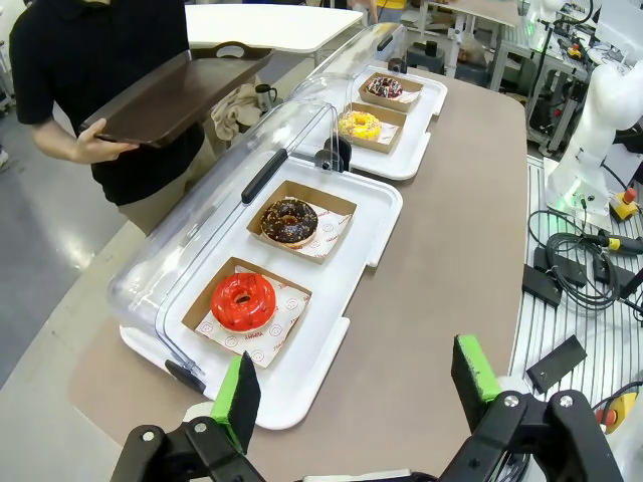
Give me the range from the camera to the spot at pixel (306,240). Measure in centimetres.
Its depth is about 57.7 centimetres.

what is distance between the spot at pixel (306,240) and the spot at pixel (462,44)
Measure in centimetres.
Roughly 232.8 centimetres in a straight line.

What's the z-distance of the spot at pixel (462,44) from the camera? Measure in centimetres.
213.7 centimetres.

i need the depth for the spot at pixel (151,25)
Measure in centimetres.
I'd estimate 57.1 centimetres.

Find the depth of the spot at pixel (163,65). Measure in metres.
The camera is 0.664 metres from the spot at pixel (163,65).

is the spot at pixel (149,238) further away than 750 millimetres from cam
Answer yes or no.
no

